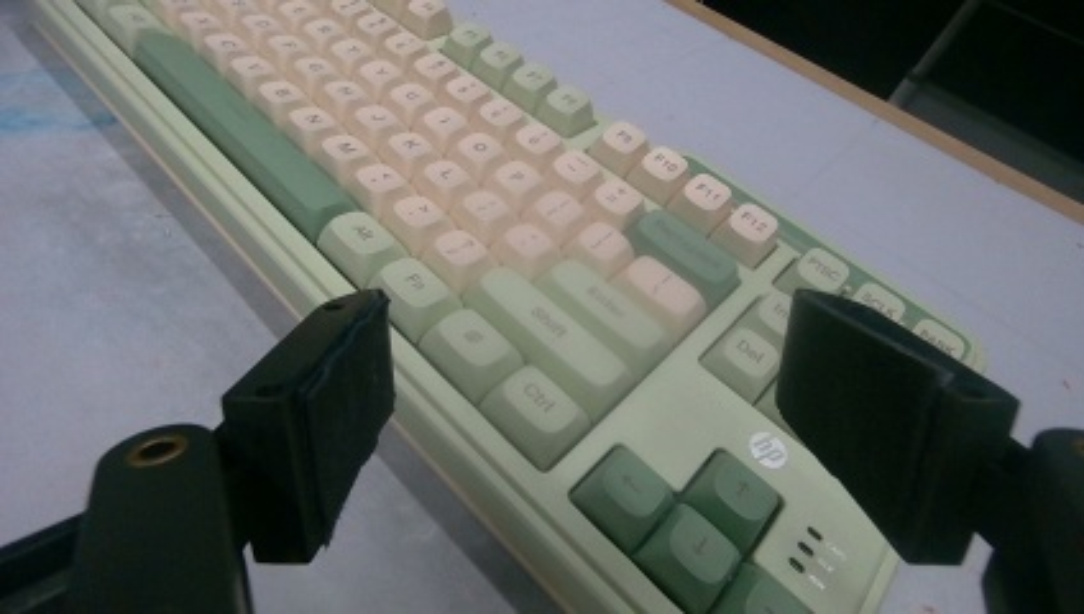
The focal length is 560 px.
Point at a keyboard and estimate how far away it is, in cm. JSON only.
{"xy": [392, 157], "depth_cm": 18.7}
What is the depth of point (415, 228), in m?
0.163
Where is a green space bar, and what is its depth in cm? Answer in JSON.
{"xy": [310, 198], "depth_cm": 16.4}
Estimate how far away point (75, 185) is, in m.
0.185
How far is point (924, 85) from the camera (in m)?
1.358
